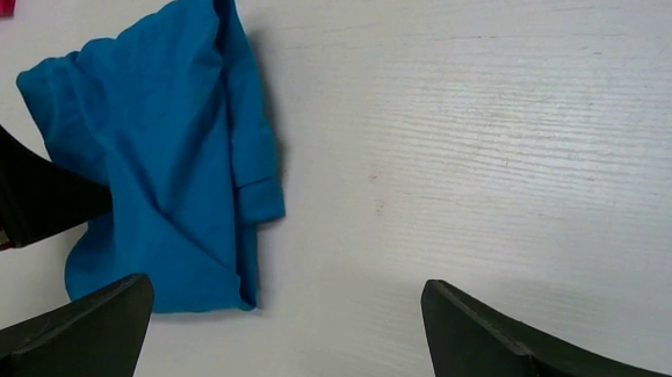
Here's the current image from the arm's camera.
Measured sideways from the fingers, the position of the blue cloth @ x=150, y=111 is 107 mm to the left.
